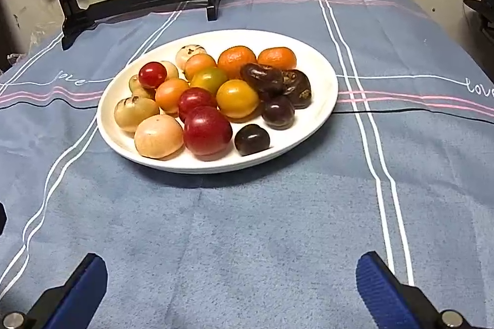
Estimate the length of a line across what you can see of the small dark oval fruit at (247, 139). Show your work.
True span ≈ 3.0 cm
Edge pixels: (234, 144), (268, 133)
Span in pixels = √((268 − 234)² + (144 − 133)²) = 36 px
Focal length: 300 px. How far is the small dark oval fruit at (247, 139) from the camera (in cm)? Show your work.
Depth = focal length × true span ÷ span in pixels = 300 × 3.0 ÷ 36 = 25.0 cm
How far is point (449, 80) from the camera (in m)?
0.303
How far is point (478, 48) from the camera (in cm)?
100.4
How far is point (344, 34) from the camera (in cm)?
40.4
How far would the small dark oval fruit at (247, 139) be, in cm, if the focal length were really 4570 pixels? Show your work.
Depth = focal length × true span ÷ span in pixels = 4570 × 3.0 ÷ 36 = 380.8 cm
